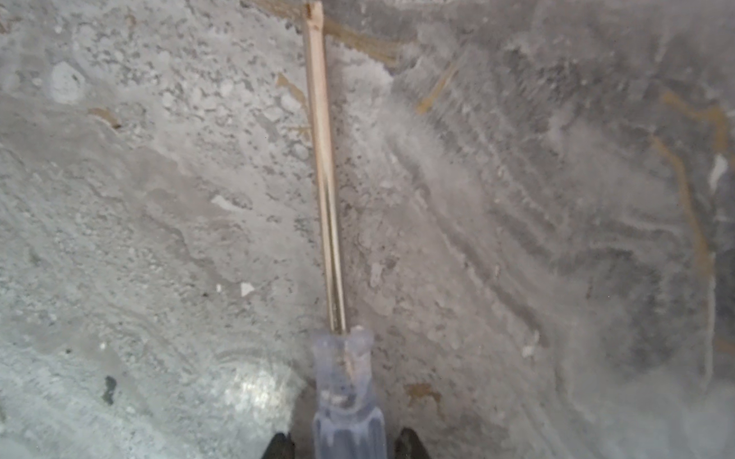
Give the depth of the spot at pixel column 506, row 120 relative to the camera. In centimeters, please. Roughly 9.0 centimeters.
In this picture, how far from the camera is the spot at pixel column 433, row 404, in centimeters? Close to 9.6 centimeters.
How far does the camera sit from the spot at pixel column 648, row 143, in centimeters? Estimated at 8.9 centimeters.
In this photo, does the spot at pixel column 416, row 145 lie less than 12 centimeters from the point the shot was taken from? Yes.
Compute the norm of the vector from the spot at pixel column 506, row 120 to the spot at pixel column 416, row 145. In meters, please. Roughly 0.021 meters.
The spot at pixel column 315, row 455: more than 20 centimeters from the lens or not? No.
